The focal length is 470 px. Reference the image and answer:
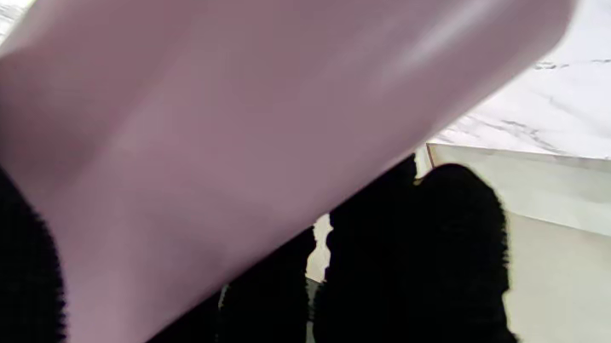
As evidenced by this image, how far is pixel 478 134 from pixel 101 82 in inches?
14.24

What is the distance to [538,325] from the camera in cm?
49.8

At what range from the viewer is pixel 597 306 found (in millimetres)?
478

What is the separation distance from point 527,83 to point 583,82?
27mm

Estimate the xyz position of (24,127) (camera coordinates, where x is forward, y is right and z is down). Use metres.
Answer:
(0.073, -0.048, -0.008)

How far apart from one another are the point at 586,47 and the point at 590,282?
1.069 ft

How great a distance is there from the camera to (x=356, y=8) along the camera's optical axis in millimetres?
78

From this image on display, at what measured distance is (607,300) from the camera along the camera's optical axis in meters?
0.476

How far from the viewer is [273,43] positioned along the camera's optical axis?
0.078 m

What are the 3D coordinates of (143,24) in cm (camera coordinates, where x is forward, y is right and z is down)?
(7.4, -2.6, -2.4)

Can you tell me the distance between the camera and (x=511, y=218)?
53.6 cm

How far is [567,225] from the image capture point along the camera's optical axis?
19.80 inches

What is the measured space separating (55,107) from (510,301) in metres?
0.529

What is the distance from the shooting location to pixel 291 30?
77 mm

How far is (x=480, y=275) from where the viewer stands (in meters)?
0.096

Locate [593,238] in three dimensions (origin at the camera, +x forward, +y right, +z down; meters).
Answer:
(0.494, 0.276, 0.068)
